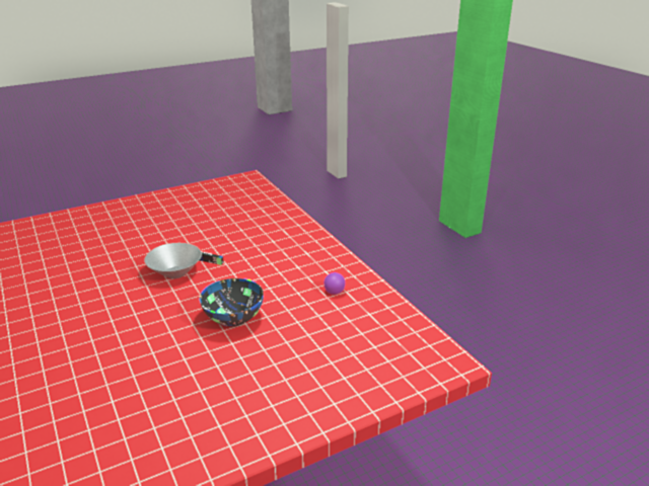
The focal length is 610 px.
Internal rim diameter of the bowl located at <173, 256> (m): 0.104
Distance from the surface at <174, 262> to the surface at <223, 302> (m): 0.186
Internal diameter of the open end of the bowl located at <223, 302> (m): 0.104
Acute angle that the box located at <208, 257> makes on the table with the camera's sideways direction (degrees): 20
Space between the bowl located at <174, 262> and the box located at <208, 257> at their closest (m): 0.017
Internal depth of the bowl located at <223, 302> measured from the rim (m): 0.047
